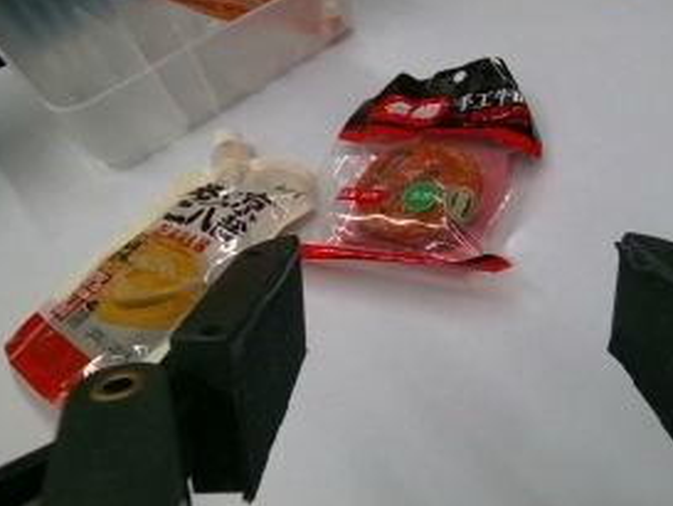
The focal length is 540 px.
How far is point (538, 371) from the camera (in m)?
0.20
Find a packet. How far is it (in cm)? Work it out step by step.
Position in the image: (104, 324)
Edges: (40, 393), (275, 161)
Apparent size = √((275 - 40)² + (393 - 161)²) = 330 px
Physical size ≈ 15.9 cm
Depth = focal length · physical size / apparent size = 540 · 15.9 / 330 = 26.0 cm
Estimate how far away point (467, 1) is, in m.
0.42
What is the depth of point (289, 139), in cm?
33.7
